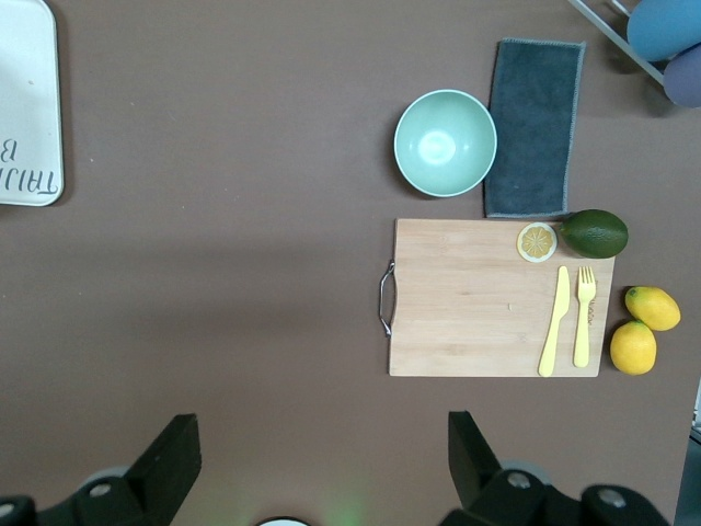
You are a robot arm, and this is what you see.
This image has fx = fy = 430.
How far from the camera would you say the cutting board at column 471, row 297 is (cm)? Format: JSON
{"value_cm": 61.9}
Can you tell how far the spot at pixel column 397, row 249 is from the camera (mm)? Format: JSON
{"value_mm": 601}
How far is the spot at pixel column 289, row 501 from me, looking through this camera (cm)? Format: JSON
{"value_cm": 67.4}
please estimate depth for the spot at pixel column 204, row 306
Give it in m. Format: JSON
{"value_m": 0.614}
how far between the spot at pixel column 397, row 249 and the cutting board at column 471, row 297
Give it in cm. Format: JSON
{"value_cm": 13.2}
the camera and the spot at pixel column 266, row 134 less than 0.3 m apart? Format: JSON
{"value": false}
